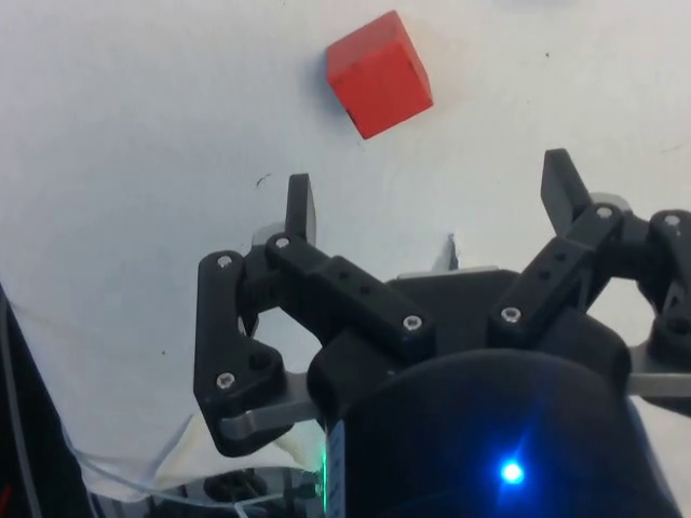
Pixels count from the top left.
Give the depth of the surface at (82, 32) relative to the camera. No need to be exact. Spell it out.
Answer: Forty-three centimetres
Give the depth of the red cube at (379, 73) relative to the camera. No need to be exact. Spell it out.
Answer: Thirty-nine centimetres
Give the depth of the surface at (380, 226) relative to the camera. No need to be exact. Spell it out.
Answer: Fifty-two centimetres
